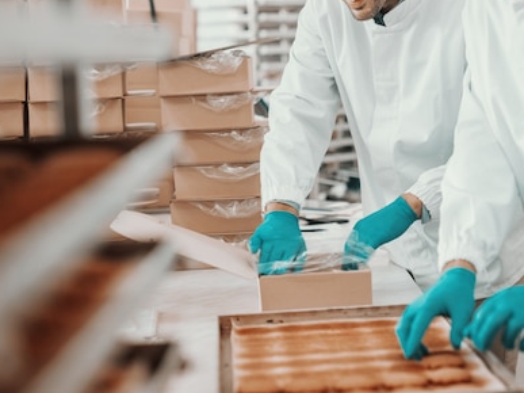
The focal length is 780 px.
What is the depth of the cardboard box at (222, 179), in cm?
254.1
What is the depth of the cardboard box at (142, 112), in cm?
310.2
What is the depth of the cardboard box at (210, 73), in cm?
259.8
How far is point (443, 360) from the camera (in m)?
1.25
